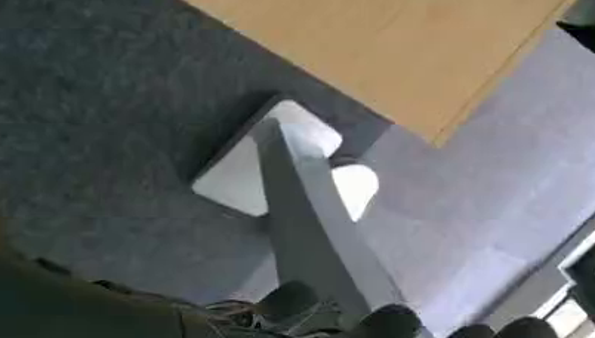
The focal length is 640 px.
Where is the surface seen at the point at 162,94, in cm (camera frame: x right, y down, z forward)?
(-29.0, -16.4, 145.8)

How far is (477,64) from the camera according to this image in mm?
592

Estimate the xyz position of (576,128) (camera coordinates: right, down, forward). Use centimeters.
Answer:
(122.1, -17.9, 266.5)

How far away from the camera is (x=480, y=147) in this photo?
238.6 centimetres

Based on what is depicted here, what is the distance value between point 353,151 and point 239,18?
1548mm

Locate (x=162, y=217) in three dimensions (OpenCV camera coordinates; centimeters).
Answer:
(-34.7, 12.7, 173.9)

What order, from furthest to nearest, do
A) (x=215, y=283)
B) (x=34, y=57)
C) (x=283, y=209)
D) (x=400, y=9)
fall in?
(x=215, y=283), (x=283, y=209), (x=34, y=57), (x=400, y=9)

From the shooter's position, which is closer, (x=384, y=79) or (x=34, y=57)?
(x=384, y=79)

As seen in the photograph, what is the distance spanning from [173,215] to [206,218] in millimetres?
105

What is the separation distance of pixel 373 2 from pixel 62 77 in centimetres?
98.7

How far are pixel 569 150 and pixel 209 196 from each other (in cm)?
182.7

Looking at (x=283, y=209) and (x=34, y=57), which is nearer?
(x=34, y=57)

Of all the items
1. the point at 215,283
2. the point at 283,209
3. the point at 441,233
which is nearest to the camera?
the point at 283,209

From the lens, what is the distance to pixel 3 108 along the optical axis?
51.48 inches

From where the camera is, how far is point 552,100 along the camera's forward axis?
240.9 centimetres

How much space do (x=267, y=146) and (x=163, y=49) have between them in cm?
40.7

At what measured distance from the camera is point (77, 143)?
1448 millimetres

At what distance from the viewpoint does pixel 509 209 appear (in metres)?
2.91

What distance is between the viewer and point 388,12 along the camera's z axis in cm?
49.0

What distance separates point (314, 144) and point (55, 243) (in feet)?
2.26

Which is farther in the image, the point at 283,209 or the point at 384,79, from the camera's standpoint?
the point at 283,209

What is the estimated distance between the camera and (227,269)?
2.06 m

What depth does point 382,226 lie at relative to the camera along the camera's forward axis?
95.32 inches
